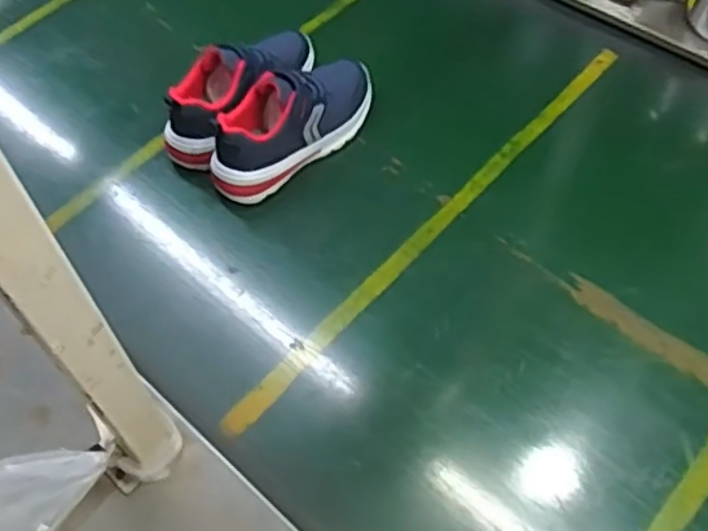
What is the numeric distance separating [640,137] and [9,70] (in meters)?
0.983

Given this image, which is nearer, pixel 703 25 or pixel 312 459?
pixel 312 459

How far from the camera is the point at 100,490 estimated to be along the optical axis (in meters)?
0.653

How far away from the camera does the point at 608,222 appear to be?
1.241m

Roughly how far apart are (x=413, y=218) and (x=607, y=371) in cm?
27.4

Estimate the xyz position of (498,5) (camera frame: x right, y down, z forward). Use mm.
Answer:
(230, -420, 1179)

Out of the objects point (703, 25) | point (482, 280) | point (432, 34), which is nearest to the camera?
point (482, 280)

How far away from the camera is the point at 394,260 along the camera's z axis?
0.837 m

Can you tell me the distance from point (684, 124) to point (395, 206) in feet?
1.760

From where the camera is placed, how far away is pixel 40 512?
0.628 metres

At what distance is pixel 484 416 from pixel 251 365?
245 mm

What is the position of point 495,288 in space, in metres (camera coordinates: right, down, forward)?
(0.151, 0.024, 0.807)

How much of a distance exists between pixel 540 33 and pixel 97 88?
0.701m

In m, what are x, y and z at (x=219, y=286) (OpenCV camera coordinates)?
(-0.157, 0.025, 0.821)

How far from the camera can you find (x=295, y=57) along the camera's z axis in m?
0.953

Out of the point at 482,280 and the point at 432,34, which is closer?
the point at 482,280

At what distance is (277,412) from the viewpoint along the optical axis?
74.0 cm

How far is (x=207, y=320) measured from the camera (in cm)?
79.0

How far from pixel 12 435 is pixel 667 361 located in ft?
2.206

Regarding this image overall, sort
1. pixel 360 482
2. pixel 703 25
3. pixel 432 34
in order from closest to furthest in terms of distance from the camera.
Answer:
pixel 360 482 < pixel 703 25 < pixel 432 34

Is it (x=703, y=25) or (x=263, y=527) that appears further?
(x=703, y=25)

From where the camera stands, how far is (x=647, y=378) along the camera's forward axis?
76.6 centimetres

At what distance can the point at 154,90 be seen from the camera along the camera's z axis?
3.240ft
